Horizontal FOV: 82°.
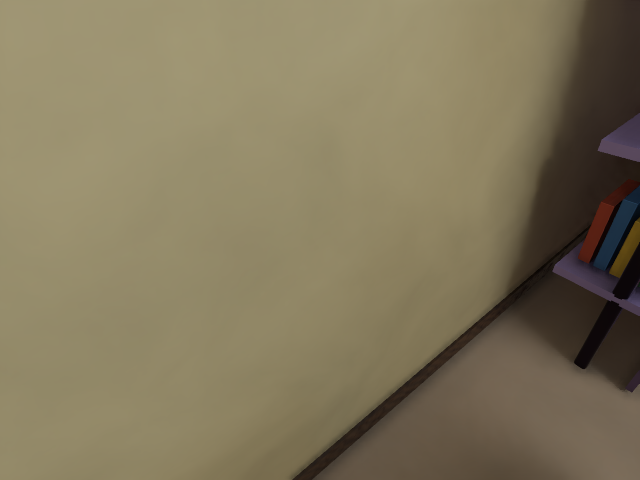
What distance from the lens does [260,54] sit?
1.497 ft

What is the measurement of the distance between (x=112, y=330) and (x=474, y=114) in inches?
30.71

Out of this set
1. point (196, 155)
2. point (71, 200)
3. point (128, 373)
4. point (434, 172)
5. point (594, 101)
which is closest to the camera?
point (71, 200)

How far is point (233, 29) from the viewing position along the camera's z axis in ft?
1.393

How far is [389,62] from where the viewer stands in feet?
1.904

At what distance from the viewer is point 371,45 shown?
54.6cm

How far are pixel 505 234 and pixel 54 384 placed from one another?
3.922ft

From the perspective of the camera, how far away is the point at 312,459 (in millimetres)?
1113

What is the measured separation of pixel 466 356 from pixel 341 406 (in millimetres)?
589

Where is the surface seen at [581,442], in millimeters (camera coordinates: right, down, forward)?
(798, 618, 1117)

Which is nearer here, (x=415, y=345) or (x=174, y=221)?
(x=174, y=221)

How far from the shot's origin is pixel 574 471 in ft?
3.492

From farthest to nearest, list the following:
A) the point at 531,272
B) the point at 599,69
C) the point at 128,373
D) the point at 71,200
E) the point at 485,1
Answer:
1. the point at 531,272
2. the point at 599,69
3. the point at 485,1
4. the point at 128,373
5. the point at 71,200

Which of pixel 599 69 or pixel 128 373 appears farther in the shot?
pixel 599 69

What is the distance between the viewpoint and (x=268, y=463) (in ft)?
3.154

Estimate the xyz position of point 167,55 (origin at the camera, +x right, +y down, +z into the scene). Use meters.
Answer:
(-0.166, -0.201, 0.398)

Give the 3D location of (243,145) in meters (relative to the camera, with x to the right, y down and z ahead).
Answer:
(-0.104, -0.129, 0.500)

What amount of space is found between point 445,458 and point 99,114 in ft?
4.159

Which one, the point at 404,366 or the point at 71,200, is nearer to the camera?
the point at 71,200

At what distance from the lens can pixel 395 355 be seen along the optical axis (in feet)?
3.658

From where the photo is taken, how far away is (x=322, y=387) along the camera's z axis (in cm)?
94.2

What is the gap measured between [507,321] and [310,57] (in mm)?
1365

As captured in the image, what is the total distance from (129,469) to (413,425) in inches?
34.92
